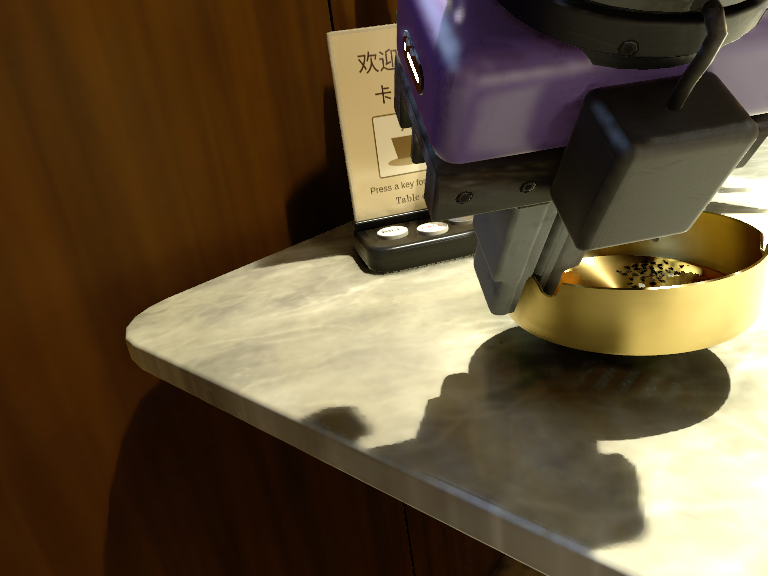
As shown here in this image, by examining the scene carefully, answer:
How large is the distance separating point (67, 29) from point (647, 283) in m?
0.390

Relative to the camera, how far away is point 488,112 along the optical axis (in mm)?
122

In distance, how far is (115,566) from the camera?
0.456 metres

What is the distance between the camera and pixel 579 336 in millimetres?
210

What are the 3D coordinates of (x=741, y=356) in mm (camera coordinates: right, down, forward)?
(162, 31, 253)

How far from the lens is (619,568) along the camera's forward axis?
0.534ft

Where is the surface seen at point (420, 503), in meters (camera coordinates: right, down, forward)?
(0.014, 0.083, 0.214)

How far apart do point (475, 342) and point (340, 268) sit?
0.166m

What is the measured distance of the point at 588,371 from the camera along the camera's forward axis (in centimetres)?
25.7

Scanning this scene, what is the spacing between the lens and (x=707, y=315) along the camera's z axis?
0.641 feet

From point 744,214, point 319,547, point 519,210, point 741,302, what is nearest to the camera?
point 519,210

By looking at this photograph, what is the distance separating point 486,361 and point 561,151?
0.505 feet

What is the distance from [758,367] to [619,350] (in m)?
0.087

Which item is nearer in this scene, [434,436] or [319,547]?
[434,436]

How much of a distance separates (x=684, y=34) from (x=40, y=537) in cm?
48.9

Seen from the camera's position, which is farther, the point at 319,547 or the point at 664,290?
the point at 319,547

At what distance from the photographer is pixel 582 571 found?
172 millimetres

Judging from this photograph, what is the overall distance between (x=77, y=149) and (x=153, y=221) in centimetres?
7.4

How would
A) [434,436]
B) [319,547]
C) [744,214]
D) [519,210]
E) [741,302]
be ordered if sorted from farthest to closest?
[319,547] → [744,214] → [434,436] → [741,302] → [519,210]

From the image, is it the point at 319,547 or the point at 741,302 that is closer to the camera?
the point at 741,302

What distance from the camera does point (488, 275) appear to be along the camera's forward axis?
225mm

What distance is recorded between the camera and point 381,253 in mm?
403

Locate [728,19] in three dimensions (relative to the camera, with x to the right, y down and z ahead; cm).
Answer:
(6.6, -5.1, 10.7)
